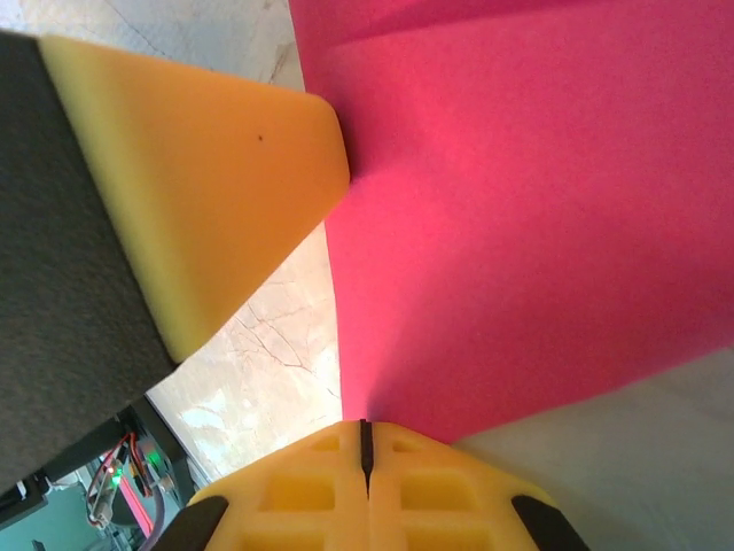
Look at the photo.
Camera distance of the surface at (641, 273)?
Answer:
1.9 in
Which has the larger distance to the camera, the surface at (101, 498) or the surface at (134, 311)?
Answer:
the surface at (101, 498)
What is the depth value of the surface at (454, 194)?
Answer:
2.5 in
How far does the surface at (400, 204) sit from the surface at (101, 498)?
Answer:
15.0 in
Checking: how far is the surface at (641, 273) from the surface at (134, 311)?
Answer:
2.2 in
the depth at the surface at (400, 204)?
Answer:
2.8 in
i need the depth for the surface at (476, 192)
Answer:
2.4 in
